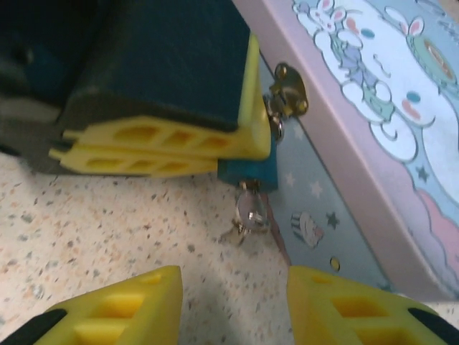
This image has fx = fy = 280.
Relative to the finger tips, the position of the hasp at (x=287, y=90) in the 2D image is higher.
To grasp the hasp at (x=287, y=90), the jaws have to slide right.
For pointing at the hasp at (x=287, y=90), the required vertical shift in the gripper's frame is up.
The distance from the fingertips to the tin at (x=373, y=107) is 7.8 cm.
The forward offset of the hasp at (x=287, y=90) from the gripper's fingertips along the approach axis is 4.2 cm.
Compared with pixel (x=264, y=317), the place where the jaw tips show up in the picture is higher.
